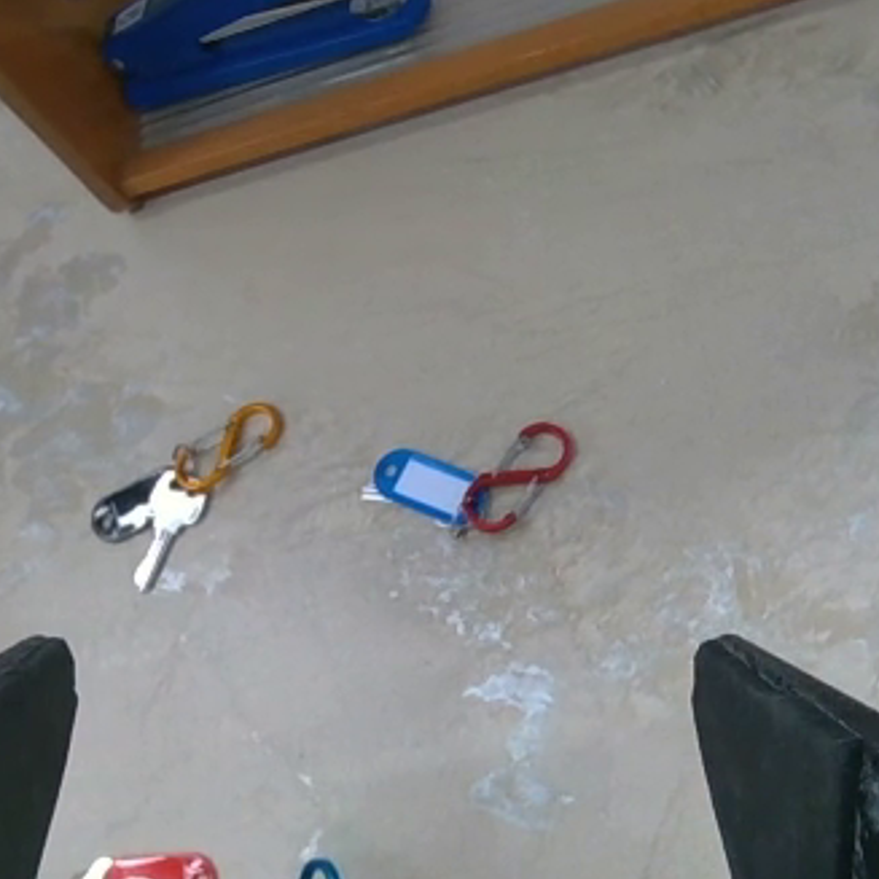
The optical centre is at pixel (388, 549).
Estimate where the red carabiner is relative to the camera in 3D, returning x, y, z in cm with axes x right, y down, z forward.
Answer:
[5.7, -2.7, 40.7]
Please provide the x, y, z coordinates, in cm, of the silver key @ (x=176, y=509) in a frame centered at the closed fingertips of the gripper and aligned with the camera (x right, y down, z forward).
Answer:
[-9.0, -3.3, 30.2]
